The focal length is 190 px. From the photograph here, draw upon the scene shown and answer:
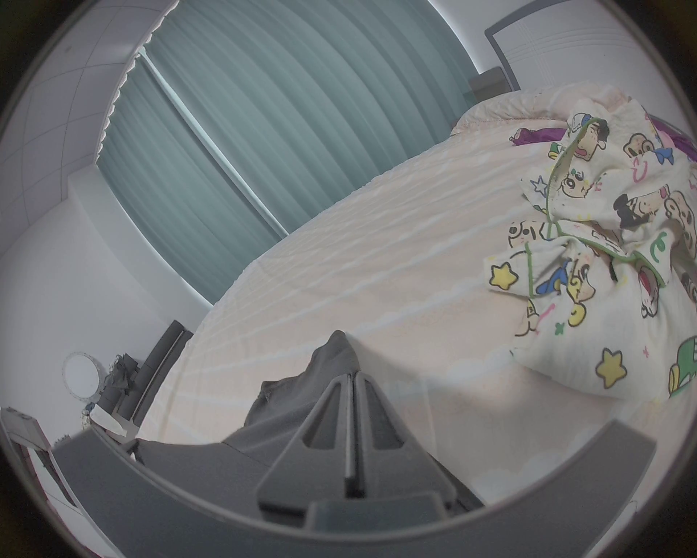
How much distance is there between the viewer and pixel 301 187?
1232mm

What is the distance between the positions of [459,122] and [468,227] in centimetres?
89.5

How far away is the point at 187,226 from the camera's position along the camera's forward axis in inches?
55.74

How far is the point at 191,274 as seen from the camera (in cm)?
177.7

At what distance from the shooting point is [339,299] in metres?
0.28

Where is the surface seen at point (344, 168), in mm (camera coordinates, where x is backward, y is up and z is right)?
(-1142, 730, -25)

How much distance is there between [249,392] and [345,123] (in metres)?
1.35

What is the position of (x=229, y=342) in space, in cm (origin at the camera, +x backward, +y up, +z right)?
(-41.4, -16.0, -29.9)

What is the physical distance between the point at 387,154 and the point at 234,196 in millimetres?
1173

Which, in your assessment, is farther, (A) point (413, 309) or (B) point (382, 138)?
(B) point (382, 138)

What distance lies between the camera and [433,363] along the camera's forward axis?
0.13 m

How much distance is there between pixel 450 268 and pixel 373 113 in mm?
1239

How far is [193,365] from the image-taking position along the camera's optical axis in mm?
475

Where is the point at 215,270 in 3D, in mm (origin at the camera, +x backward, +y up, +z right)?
(-1741, 87, -1403)

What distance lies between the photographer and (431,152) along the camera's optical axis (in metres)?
0.64

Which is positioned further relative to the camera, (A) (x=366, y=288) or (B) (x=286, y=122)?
(B) (x=286, y=122)

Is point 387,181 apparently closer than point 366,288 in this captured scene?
No

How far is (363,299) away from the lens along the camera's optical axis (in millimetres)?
241

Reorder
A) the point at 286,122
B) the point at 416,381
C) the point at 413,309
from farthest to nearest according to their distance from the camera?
the point at 286,122
the point at 413,309
the point at 416,381

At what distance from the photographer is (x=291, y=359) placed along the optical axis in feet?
0.77

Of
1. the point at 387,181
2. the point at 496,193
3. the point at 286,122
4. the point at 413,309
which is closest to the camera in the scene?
the point at 413,309

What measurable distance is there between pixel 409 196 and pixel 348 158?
2.981 ft

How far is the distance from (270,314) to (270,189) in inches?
47.12
